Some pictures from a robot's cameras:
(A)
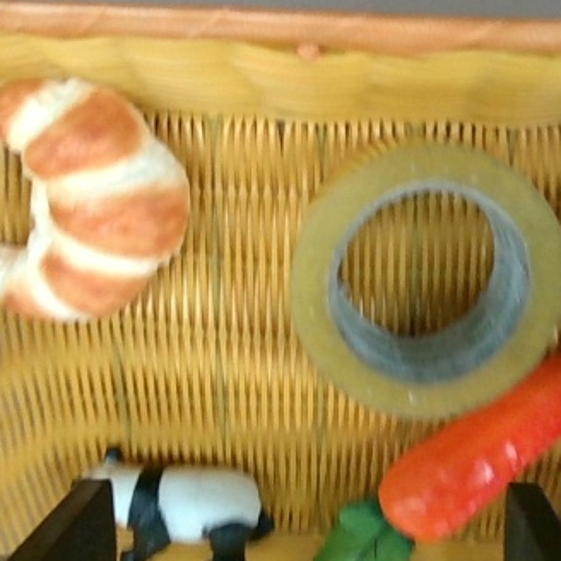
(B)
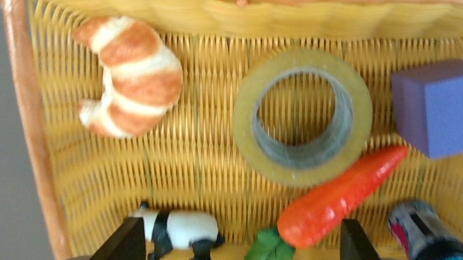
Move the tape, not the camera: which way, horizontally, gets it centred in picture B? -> Left
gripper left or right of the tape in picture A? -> Left
